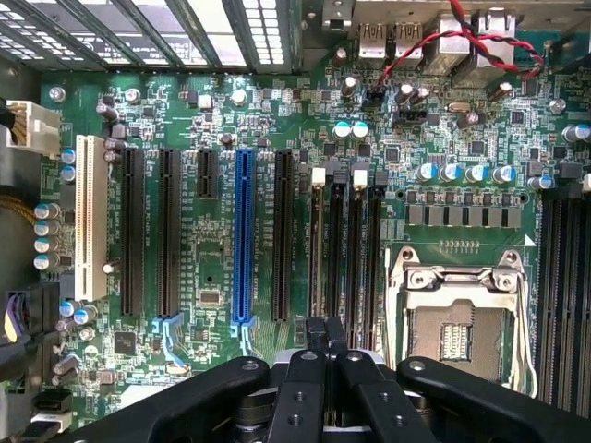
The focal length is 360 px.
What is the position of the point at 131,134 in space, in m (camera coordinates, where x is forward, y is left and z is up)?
(0.196, 0.089, 0.050)

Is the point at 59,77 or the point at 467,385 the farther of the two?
the point at 59,77

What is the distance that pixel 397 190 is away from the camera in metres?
0.195

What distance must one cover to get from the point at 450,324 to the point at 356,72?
0.472ft

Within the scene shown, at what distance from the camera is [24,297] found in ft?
0.576

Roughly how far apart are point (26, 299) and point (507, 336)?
0.816 feet

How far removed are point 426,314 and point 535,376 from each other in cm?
6.6

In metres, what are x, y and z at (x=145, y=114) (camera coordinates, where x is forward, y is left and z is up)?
(0.196, 0.081, 0.060)

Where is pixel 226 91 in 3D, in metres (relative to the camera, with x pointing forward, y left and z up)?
(0.196, 0.037, 0.072)

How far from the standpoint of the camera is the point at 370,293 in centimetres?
19.4

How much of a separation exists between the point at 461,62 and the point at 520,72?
0.134ft

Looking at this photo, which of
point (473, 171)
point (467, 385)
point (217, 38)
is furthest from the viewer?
point (473, 171)

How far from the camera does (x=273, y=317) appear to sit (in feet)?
0.621

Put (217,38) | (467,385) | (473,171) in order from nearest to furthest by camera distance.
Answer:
(467,385) → (217,38) → (473,171)

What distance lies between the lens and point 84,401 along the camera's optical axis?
202mm

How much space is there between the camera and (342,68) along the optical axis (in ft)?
0.635

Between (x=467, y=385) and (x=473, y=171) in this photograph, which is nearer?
(x=467, y=385)

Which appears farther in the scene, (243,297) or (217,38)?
(243,297)

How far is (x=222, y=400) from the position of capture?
0.092 metres

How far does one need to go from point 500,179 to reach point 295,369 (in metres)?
0.152

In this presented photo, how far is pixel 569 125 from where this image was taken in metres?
0.193

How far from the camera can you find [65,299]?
0.200 metres

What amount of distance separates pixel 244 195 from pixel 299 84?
0.220 ft
